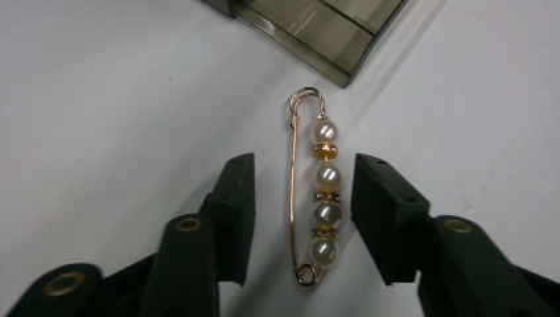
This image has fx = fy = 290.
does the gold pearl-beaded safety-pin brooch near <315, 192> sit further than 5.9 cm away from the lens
Yes.
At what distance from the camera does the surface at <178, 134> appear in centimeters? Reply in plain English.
Measured from the camera, the surface at <178, 134> is 12.3 cm away.
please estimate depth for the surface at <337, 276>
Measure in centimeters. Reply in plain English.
The camera sees the surface at <337, 276> at a depth of 11.0 cm.
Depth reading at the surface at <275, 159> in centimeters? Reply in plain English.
The camera is separated from the surface at <275, 159> by 12.1 cm.
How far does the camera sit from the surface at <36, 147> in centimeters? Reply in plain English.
Measured from the camera, the surface at <36, 147> is 12.0 cm away.
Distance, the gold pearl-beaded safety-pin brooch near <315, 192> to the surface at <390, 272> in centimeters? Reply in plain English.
distance from the gold pearl-beaded safety-pin brooch near <315, 192> to the surface at <390, 272> is roughly 4.8 cm
